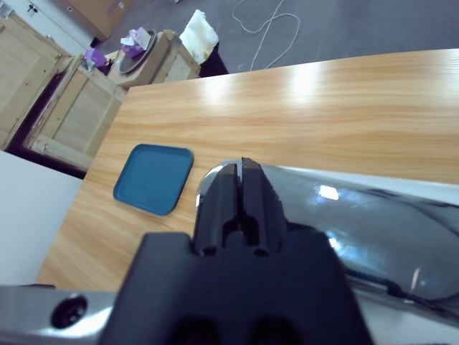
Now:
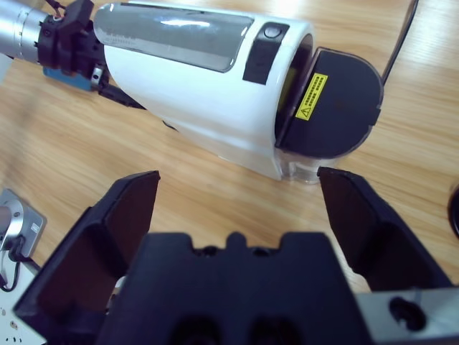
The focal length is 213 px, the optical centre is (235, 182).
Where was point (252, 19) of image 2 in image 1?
out of view
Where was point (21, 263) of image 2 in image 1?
out of view
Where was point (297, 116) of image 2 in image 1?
out of view
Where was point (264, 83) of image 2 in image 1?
out of view
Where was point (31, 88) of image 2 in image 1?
[101, 211]
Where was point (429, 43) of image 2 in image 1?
out of view
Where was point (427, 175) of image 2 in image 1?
out of view
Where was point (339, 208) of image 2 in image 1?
on the gripper
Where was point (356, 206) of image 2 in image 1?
on the gripper
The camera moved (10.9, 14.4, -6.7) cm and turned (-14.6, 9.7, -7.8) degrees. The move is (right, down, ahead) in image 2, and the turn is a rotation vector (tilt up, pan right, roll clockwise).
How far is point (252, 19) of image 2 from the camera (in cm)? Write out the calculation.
In image 1: out of view, so can't triangulate
Estimated depth ≈ 16.6 cm
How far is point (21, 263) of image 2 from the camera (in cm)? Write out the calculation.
In image 1: out of view, so can't triangulate
Estimated depth ≈ 47.5 cm
